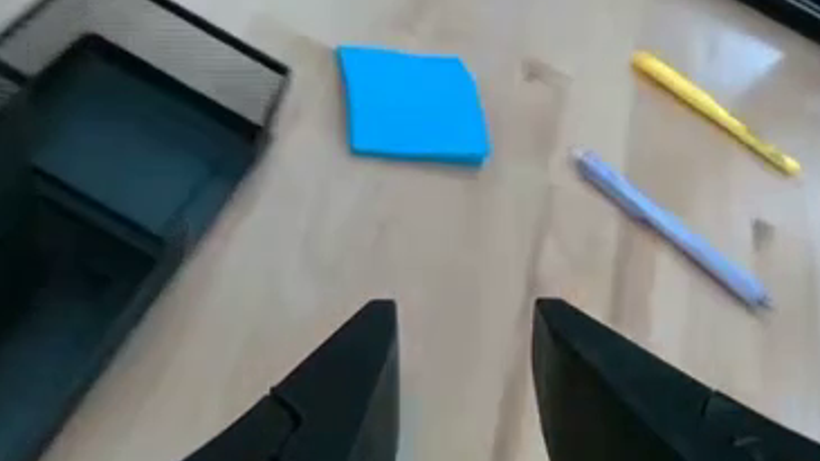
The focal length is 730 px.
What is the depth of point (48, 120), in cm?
32.3
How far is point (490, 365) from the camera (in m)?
0.33
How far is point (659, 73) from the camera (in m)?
0.51
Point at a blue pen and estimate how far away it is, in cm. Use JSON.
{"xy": [598, 174], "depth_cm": 42.5}
